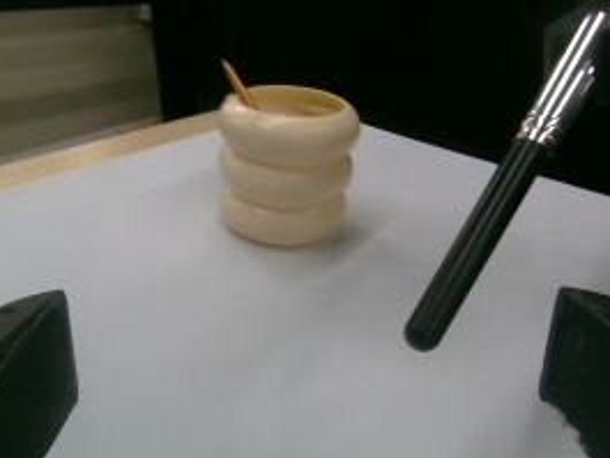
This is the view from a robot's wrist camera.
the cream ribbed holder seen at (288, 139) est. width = 0.096 meters
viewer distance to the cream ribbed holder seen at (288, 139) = 0.328 meters
